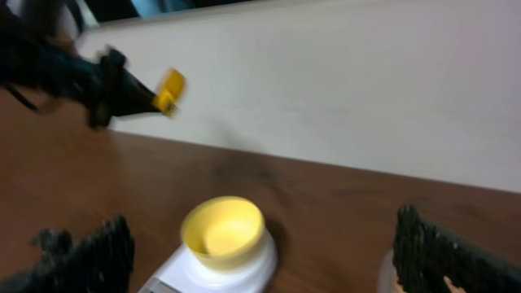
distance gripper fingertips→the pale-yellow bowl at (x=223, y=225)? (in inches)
About 14.5 inches

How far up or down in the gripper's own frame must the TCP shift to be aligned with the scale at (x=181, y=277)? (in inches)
Down by 10.9 inches

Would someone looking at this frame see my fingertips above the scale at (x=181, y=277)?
Yes

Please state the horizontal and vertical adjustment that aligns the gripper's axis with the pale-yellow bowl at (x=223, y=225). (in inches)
Left by 2.4 inches; down by 9.3 inches

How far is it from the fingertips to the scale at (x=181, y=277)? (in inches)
About 14.4 inches

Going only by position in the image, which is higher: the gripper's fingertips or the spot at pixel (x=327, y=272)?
The gripper's fingertips

